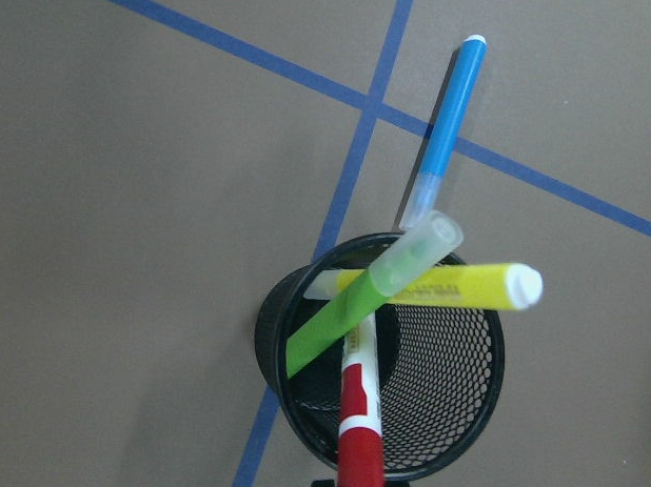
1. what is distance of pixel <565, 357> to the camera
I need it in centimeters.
about 30.7 cm
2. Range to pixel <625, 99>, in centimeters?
about 34.2 cm
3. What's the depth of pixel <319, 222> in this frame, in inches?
about 11.0 in
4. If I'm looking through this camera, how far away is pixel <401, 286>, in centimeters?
about 16.0 cm
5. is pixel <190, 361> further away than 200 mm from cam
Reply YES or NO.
YES
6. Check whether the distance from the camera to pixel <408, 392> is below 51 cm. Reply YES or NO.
YES
